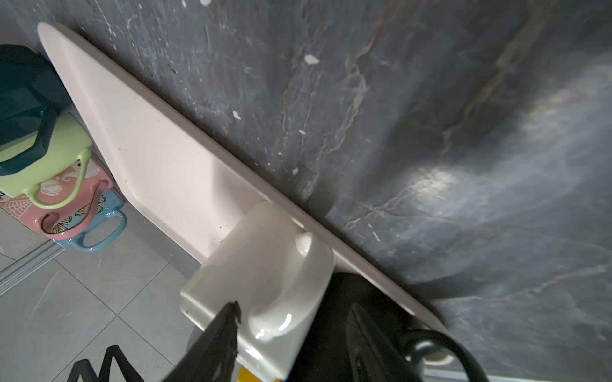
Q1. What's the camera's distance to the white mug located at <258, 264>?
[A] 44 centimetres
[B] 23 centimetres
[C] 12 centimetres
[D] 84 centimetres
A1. [C]

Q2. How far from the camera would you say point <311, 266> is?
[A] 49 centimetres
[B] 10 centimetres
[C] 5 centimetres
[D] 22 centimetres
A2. [B]

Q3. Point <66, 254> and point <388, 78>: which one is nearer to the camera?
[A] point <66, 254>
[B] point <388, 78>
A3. [B]

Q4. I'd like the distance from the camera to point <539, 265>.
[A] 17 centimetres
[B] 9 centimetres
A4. [B]

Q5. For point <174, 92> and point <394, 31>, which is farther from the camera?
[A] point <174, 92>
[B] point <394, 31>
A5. [A]

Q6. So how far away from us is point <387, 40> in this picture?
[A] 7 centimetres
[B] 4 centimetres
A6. [A]

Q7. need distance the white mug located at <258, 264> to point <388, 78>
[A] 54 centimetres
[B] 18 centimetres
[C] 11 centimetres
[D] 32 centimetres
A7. [C]

